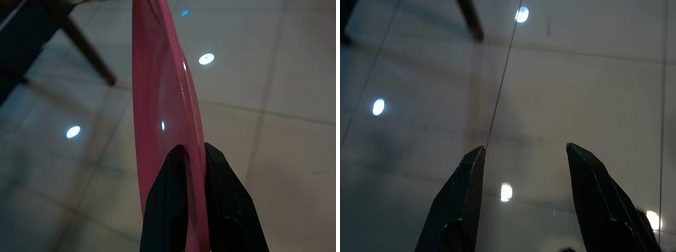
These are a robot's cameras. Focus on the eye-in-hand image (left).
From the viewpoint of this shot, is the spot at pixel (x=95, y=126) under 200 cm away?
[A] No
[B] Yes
[B] Yes
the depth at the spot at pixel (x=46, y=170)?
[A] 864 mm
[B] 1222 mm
[A] 864 mm
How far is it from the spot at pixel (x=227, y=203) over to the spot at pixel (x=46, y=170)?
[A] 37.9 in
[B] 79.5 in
[A] 37.9 in
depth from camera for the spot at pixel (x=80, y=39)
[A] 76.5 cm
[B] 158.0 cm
[A] 76.5 cm
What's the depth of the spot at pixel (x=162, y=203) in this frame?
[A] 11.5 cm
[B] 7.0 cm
[B] 7.0 cm
